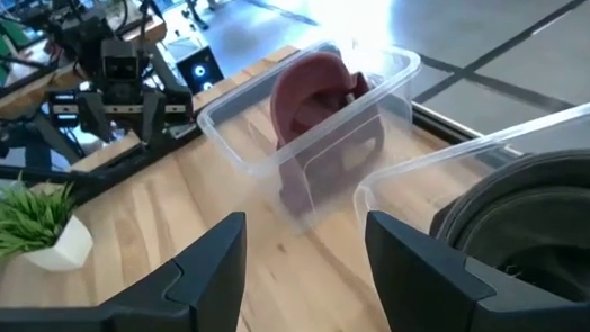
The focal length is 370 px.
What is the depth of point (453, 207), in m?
0.248
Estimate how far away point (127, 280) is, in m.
0.532
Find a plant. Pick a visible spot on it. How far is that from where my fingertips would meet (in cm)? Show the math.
Where the fingertips would meet: pixel (314, 234), depth ≈ 10.9 cm
Plant: pixel (26, 216), depth ≈ 51.3 cm
Forward = object depth - fingertip depth = 51.3 - 10.9 = 40.4 cm
Right of the fingertips ≈ -36.7 cm
Down from the fingertips ≈ 4.5 cm
Total distance = √(forward² + right² + down²) = √(40.4² + (-36.7)² + 4.5²) = 54.8 cm
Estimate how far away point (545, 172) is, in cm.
23.0
